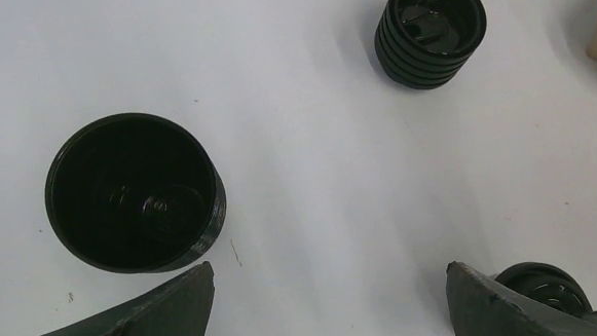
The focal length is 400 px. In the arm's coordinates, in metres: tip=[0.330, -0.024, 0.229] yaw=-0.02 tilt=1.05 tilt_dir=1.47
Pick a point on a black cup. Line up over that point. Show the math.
Black cup: pixel (433, 25)
Spot straight below the gripper: (299, 282)
Gap right in the picture: about 0.119 m
Gap up in the picture: about 0.232 m
Picture right, in the arm's axes = (cos(yaw), sin(yaw)) = (cos(-0.02), sin(-0.02)) = (1.000, -0.020)
Picture up, in the arm's axes = (-sin(yaw), cos(yaw)) = (0.020, 1.000)
Move = gap right * picture right + gap up * picture up = 0.119 * (1.000, -0.020) + 0.232 * (0.020, 1.000) = (0.124, 0.230) m
New position = tip + move = (0.330, -0.024) + (0.124, 0.230) = (0.454, 0.206) m
Distance to move = sqrt(0.124^2 + 0.230^2) = 0.261 m
Lined up already (within 0.02 m)? 0.261 >= 0.02, so no
